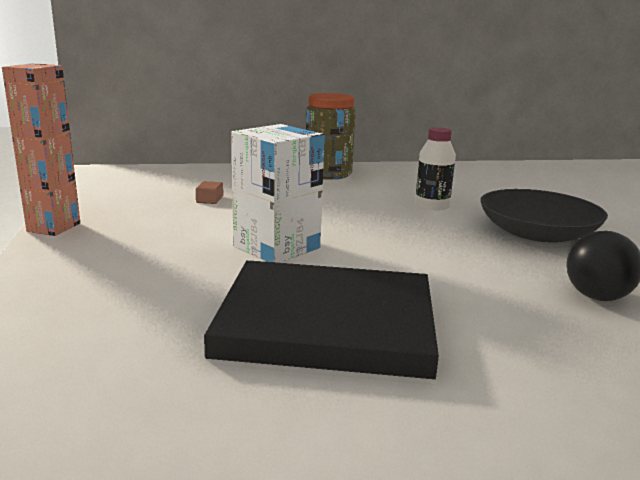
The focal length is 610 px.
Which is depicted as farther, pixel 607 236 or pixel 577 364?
pixel 607 236

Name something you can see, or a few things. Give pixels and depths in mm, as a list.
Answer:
- box [327,320]: 485 mm
- ball [604,265]: 548 mm

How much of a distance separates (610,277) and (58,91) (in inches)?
23.25

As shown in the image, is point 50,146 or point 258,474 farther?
point 50,146

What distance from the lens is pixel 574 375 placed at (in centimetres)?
46.3

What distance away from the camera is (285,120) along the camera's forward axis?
106.4 centimetres

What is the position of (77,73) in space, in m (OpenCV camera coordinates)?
(-0.389, -0.267, 0.977)

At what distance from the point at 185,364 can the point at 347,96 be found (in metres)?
0.59

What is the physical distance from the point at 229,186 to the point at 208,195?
87 mm

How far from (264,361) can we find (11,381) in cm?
17.9

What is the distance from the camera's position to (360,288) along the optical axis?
541 millimetres

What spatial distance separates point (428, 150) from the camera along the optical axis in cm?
80.5

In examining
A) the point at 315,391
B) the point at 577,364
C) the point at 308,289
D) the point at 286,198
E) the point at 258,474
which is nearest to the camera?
the point at 258,474

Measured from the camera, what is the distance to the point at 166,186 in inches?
34.81

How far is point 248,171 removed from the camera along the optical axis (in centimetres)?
62.8

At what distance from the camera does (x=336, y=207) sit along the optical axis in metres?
0.82

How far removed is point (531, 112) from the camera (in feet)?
3.74

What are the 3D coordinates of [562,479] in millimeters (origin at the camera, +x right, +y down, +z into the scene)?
(143, 142, 360)
